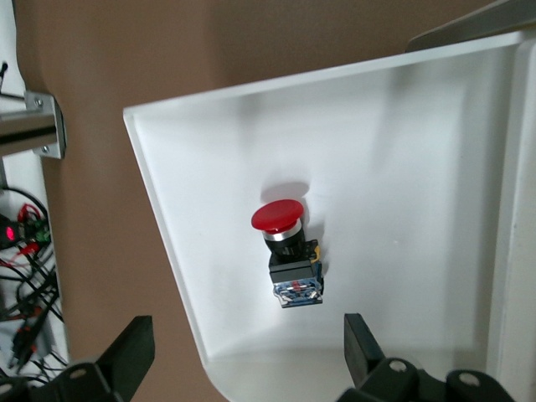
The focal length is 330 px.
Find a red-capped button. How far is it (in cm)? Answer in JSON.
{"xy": [280, 215], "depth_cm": 22.5}
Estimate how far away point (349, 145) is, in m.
0.23
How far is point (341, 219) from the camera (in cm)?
24.8
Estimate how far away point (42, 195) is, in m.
0.46
